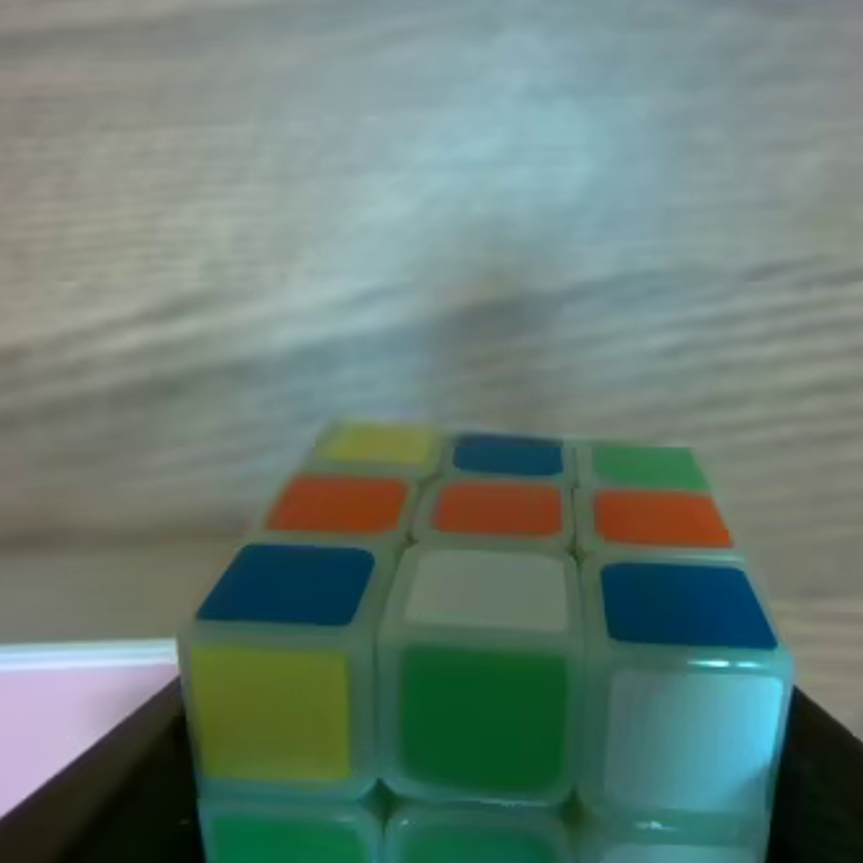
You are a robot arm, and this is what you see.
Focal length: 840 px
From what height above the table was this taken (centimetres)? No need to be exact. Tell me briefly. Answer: The camera is 29 cm above the table.
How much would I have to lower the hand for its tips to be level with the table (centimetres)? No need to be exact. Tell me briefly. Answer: The tool tip's height over the table is 20 cm.
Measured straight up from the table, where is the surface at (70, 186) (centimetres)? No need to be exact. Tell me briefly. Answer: Measured up from the table, the surface at (70, 186) is at 0 cm.
